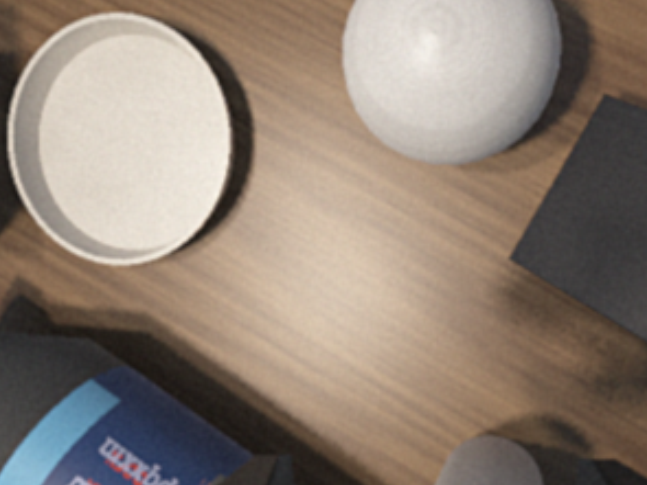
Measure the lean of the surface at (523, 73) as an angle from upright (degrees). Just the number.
41
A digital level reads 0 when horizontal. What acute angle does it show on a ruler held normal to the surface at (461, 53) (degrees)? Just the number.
74
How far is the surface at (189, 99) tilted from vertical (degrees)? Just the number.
90
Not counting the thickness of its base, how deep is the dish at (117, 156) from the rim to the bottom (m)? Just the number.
0.01
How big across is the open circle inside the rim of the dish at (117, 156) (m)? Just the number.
0.08
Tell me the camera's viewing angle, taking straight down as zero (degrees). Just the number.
17
